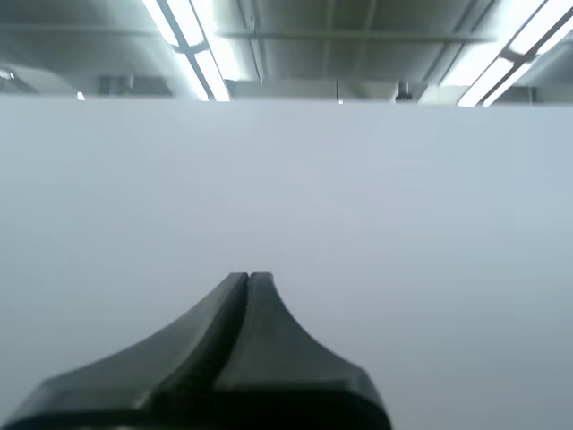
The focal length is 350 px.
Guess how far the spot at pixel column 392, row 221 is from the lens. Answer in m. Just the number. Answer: 0.43
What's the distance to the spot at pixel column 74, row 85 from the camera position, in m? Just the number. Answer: 3.24
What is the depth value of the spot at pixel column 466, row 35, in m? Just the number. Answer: 1.99
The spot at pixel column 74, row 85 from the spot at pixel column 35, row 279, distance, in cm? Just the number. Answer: 354
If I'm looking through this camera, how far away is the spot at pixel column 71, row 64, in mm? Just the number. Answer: 2676
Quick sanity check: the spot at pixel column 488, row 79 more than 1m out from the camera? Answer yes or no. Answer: Yes.
